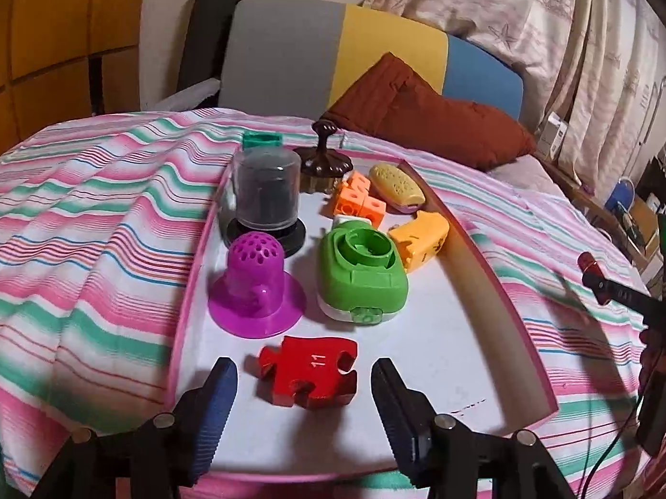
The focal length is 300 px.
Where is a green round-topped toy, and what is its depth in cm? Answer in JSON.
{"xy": [361, 276], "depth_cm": 14.7}
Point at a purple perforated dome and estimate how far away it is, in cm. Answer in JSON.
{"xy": [258, 285], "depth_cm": 14.6}
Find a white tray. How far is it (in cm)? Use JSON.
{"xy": [444, 347], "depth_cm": 16.3}
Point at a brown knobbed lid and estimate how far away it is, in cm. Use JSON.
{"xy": [325, 161], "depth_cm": 25.0}
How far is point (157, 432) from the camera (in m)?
0.069
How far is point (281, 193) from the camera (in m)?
0.175
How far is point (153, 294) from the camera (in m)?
0.169
